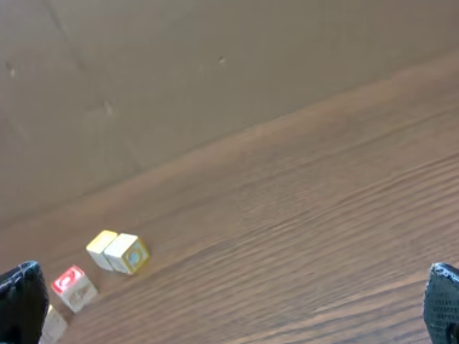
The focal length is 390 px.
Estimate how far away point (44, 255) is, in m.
0.534
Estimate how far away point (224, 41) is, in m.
0.585
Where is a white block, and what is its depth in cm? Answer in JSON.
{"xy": [74, 289], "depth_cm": 39.8}
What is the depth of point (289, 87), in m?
0.618
